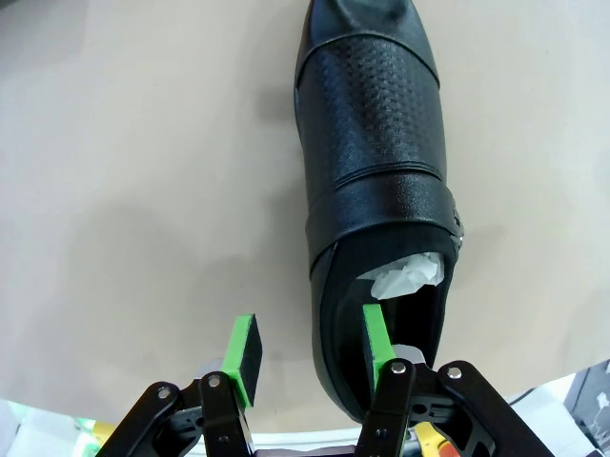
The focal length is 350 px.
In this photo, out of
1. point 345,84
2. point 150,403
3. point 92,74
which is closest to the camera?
point 150,403

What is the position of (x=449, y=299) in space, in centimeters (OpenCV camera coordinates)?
(11.2, 5.2, 25.2)

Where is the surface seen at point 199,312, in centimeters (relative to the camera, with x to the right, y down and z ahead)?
(-7.7, 5.7, 23.8)

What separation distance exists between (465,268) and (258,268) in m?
0.155

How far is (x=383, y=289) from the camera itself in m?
0.148

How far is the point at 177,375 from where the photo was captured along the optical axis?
25.3cm

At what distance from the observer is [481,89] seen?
0.208 m

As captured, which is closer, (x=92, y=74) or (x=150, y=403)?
(x=150, y=403)

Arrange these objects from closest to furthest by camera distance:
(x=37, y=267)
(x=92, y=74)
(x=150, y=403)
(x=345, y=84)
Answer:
(x=150, y=403), (x=345, y=84), (x=92, y=74), (x=37, y=267)

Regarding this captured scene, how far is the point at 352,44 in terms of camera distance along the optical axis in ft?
0.511

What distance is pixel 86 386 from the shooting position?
0.828 feet

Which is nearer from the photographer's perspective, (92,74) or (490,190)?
(92,74)

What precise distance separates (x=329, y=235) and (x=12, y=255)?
10.38 inches

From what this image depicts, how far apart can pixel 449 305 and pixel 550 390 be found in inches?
16.32

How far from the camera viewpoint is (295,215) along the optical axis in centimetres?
22.4

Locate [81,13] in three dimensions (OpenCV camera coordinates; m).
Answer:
(-0.158, -0.155, 0.170)

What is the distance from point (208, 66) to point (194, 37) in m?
0.022

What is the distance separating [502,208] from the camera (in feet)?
0.770

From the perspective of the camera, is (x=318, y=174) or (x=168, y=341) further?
(x=168, y=341)

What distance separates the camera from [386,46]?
0.158 metres

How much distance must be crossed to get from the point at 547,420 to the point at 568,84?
0.481 metres

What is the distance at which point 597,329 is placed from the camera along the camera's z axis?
288 millimetres
